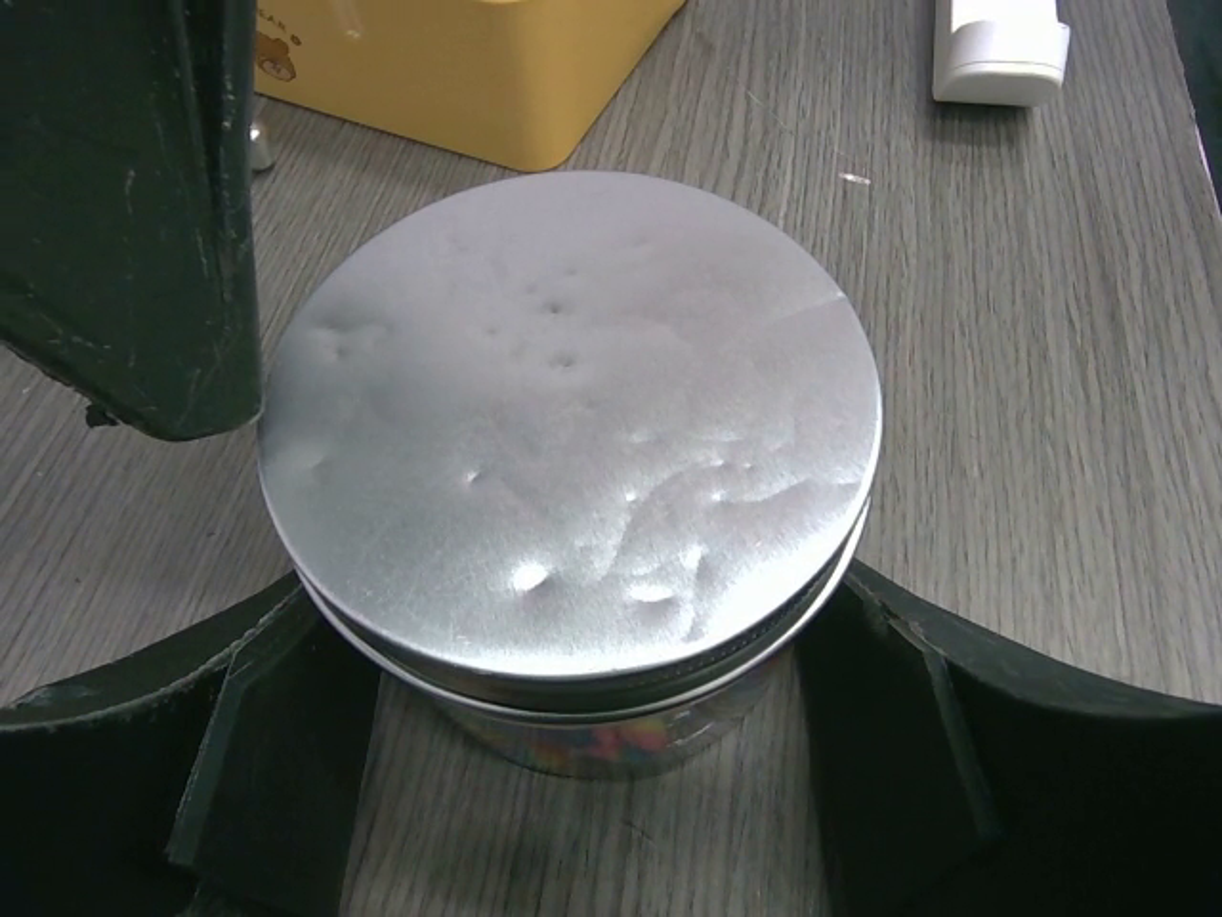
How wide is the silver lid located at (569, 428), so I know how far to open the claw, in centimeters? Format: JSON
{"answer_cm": 7.8}
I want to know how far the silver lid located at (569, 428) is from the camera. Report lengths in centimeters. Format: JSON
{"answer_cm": 9.4}
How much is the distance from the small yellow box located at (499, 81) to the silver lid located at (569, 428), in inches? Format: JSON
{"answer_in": 5.6}
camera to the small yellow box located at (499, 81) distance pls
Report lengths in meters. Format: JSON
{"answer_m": 0.196}
